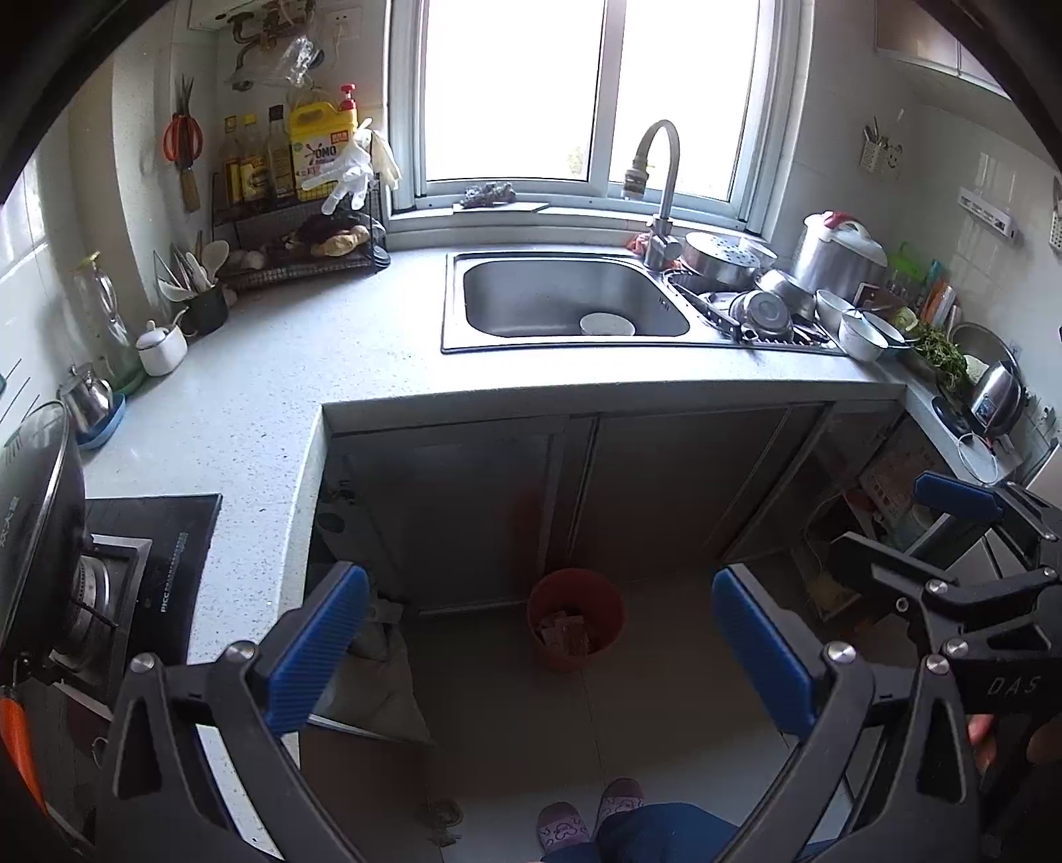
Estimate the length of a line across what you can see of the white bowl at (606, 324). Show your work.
Real size ≈ 12.1 cm
Edges: (579, 323), (633, 325)
Apparent size = √((633 − 579)² + (325 − 323)²) = 54 px
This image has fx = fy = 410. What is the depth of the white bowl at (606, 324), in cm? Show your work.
Depth = focal length × real size / apparent size = 410 × 12.1 / 54 = 91.9 cm
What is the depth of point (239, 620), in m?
0.25
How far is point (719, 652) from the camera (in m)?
0.93
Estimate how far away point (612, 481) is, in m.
0.68
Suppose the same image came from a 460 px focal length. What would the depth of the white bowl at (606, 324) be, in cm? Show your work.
Depth = focal length × real size / apparent size = 460 × 12.1 / 54 = 103.1 cm
